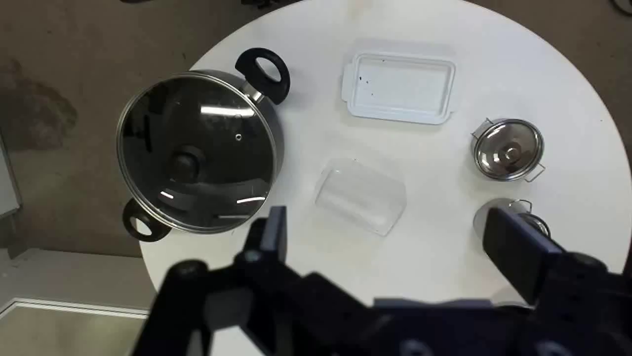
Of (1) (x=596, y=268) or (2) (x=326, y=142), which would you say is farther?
(2) (x=326, y=142)

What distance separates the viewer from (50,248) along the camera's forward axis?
179.1 cm

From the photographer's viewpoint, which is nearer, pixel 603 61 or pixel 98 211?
pixel 603 61

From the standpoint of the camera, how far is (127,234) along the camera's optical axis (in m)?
1.72

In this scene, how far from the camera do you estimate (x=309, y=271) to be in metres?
0.73

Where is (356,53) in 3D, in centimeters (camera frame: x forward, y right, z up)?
(56.6, 6.2, 19.6)

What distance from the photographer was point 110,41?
4.554ft

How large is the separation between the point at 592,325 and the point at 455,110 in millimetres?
543

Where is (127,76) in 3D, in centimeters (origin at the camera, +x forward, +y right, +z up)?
(142.9, -74.5, 40.4)

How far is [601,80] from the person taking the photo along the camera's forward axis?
4.041 feet

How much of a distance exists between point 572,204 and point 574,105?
172mm

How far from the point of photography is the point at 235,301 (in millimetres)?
113

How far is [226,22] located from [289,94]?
0.86 meters

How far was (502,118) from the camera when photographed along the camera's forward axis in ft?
1.89

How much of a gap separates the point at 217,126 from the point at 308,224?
0.25 meters

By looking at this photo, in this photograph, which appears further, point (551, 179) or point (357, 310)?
point (551, 179)

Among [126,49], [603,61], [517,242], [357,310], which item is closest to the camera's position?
[357,310]

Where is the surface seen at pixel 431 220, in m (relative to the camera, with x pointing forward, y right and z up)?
(0.657, 0.208, -0.075)

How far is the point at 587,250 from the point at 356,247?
16.06 inches

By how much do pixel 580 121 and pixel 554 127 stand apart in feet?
0.12

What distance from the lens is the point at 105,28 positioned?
1374 millimetres

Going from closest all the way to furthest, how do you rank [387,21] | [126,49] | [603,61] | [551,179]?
[387,21], [551,179], [603,61], [126,49]

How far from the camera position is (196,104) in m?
0.57
